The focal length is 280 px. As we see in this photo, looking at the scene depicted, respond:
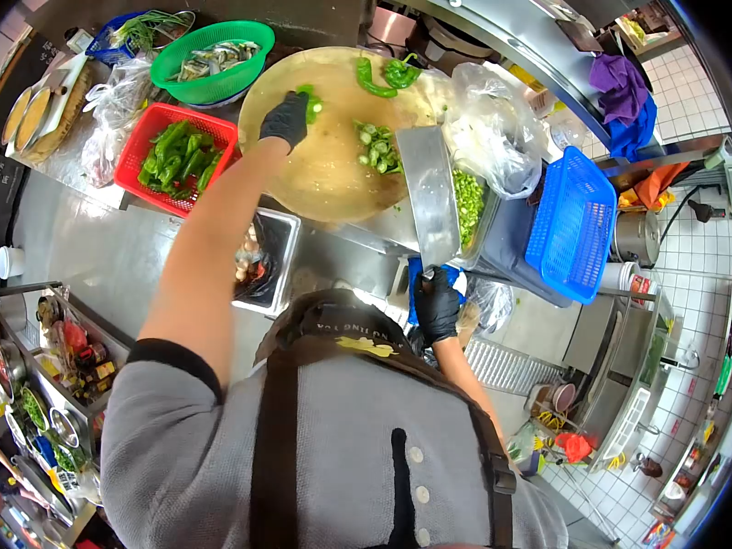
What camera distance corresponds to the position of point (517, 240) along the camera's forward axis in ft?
2.46

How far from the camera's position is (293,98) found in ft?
1.35

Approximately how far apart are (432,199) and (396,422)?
33.7cm

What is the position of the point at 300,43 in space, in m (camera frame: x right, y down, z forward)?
(-0.168, -0.655, 0.580)

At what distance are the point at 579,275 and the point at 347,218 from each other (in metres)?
0.78

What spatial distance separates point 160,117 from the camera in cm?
49.1

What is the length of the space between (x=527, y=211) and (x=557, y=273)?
24.1cm

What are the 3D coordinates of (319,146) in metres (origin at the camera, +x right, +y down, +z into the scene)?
(-0.094, -0.267, 0.538)

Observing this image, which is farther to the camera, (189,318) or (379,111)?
(379,111)

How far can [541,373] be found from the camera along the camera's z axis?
6.550 ft

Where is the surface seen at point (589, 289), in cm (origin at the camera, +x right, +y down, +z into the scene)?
(72.9, 4.3, 70.1)

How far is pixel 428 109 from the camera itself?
1.907 ft

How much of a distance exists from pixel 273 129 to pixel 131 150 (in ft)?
1.47

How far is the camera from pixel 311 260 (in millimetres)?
1421

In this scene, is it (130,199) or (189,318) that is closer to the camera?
(189,318)

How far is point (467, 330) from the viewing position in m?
1.44

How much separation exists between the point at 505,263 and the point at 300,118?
0.65 metres

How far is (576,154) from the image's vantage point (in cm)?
59.4

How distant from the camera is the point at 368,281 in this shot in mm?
1527

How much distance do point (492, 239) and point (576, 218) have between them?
0.39 m
